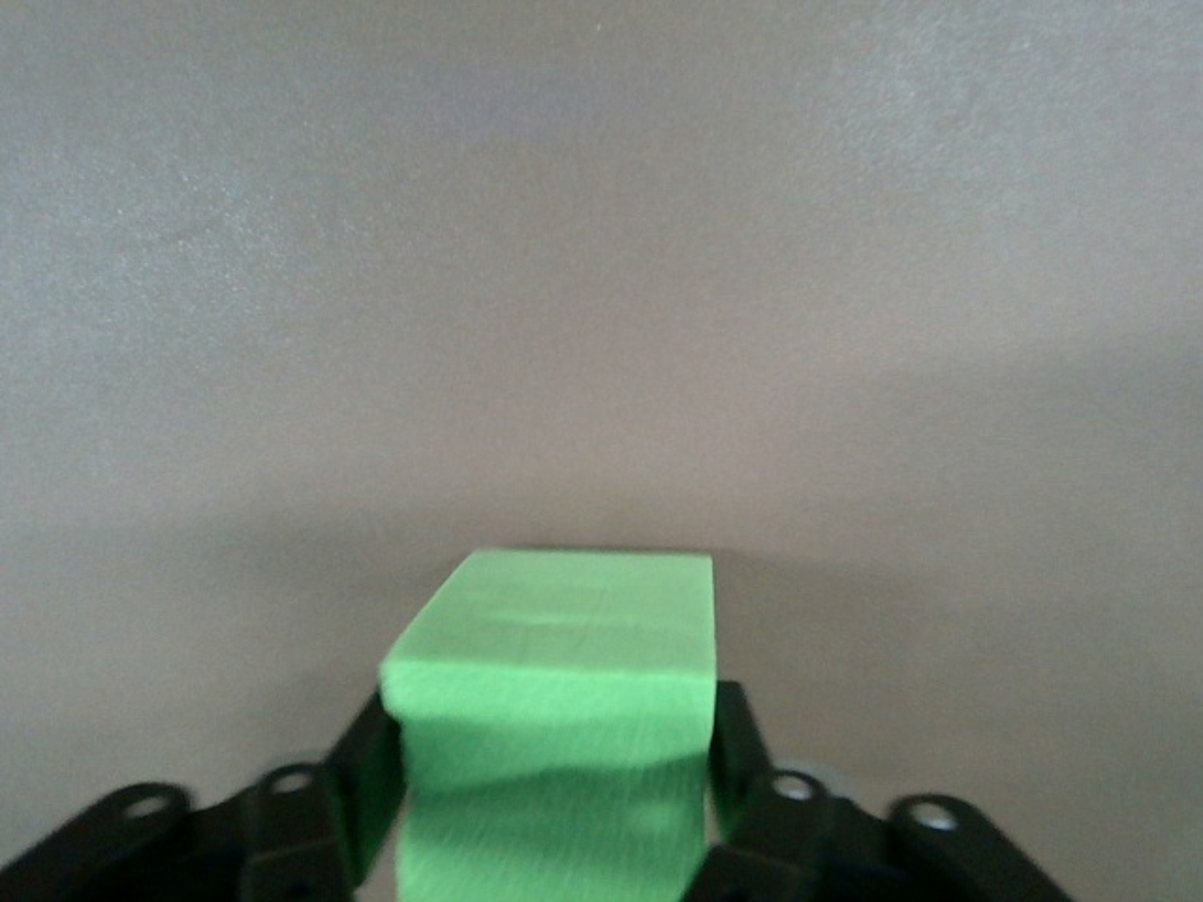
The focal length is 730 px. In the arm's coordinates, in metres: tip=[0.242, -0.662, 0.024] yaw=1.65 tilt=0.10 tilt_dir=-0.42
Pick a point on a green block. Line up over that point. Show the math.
Green block: pixel (549, 684)
Where the gripper would land: (561, 734)
Offset right in the picture ≈ 0.003 m
Offset up in the picture ≈ 0.030 m
Picture right, in the arm's axes = (cos(yaw), sin(yaw)) = (cos(1.65), sin(1.65)) = (-0.079, 0.997)
Picture up, in the arm's axes = (-sin(yaw), cos(yaw)) = (-0.997, -0.079)
Move = offset right · picture right + offset up · picture up = 0.003 · (-0.079, 0.997) + 0.030 · (-0.997, -0.079) = (-0.030, 0.001) m
Goal = tip + move = (0.242, -0.662) + (-0.030, 0.001) = (0.212, -0.661) m
Length of the move = √((-0.030)² + 0.001²) = 0.030 m
Lined up before moving (within 0.02 m)? 0.030 ≥ 0.02, so no
